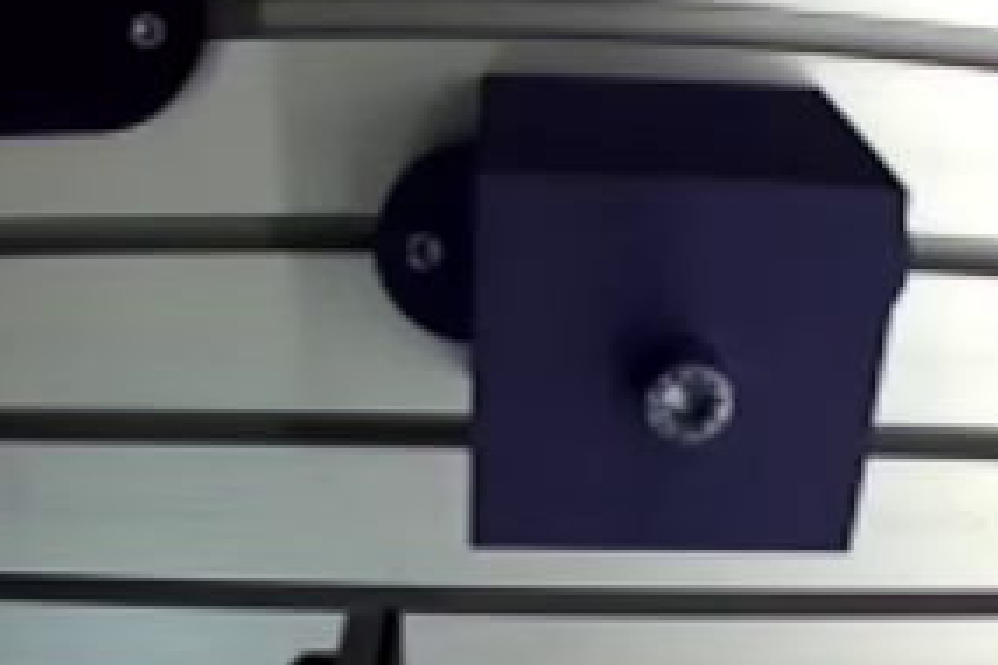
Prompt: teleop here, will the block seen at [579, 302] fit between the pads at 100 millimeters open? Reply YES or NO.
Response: YES

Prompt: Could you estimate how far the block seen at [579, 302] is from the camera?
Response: The depth is 229 millimeters.

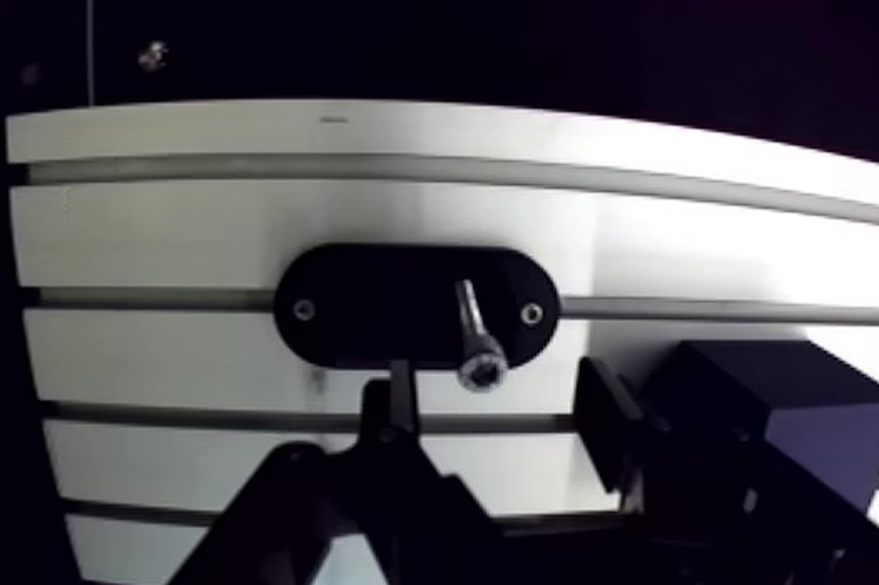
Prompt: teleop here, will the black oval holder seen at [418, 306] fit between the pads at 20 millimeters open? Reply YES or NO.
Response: NO

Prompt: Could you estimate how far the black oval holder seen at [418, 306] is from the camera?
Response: The depth is 227 millimeters.

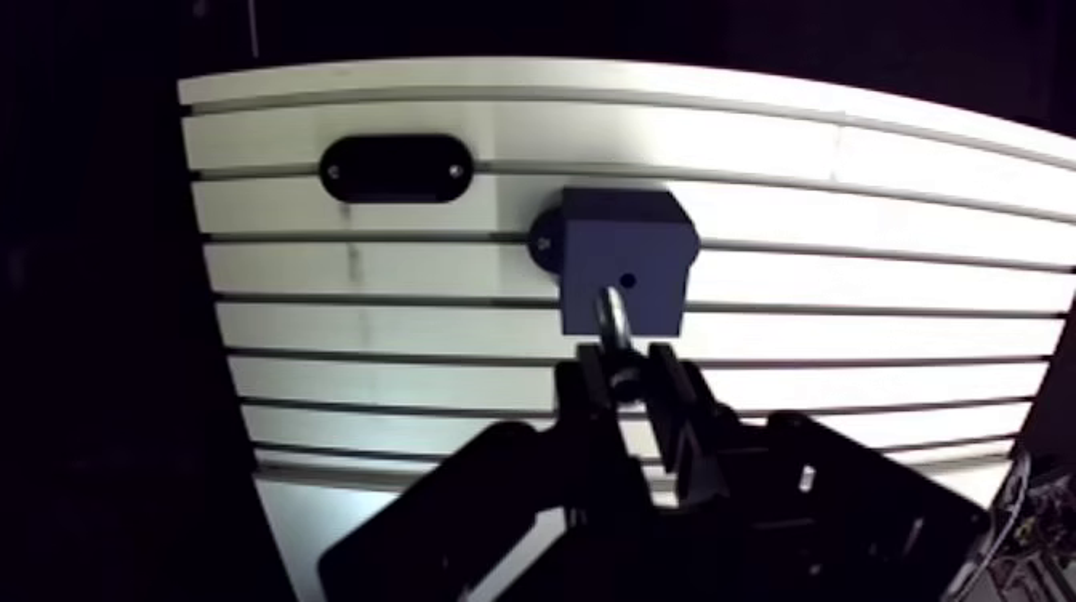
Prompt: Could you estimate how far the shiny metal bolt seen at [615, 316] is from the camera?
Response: The depth is 194 millimeters.

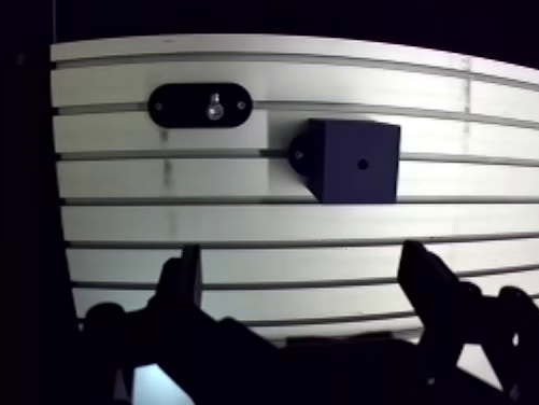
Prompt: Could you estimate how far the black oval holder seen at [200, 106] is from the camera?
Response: The depth is 401 millimeters.

